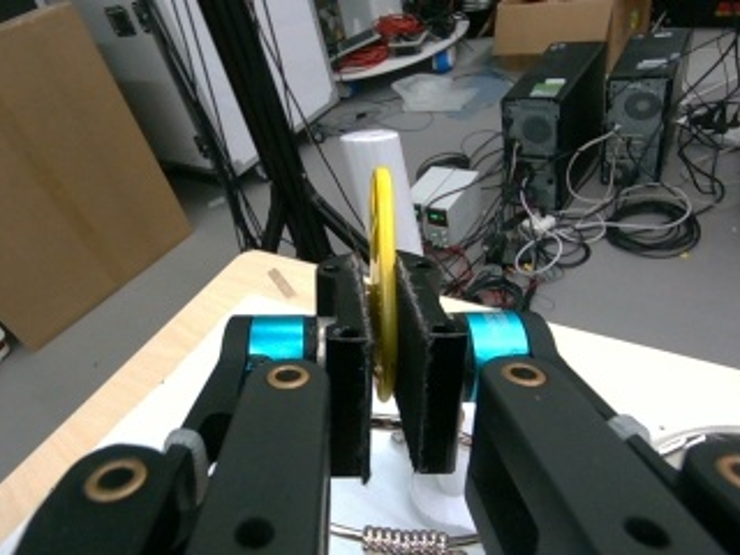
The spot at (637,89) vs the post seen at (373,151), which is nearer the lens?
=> the post seen at (373,151)
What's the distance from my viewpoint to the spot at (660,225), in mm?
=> 1424mm
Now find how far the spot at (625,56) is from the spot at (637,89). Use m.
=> 0.161m
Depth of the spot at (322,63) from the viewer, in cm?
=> 220.2cm
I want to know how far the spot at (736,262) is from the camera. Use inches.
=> 50.5in
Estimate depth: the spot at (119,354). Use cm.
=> 149.2cm
